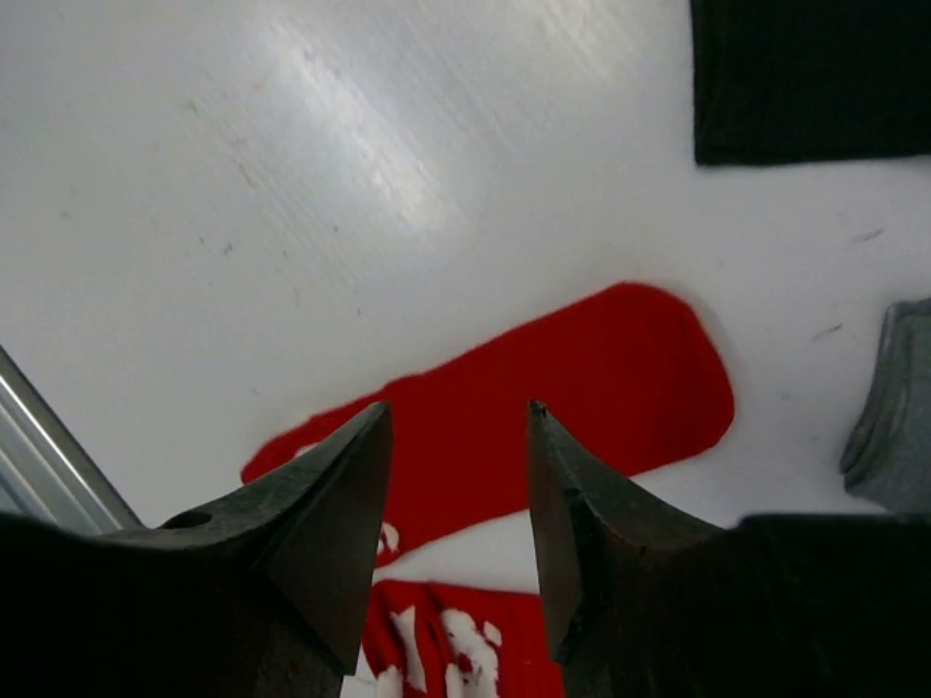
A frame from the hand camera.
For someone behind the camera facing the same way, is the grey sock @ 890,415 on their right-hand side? yes
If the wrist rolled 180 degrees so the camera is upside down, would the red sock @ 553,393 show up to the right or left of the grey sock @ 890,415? right
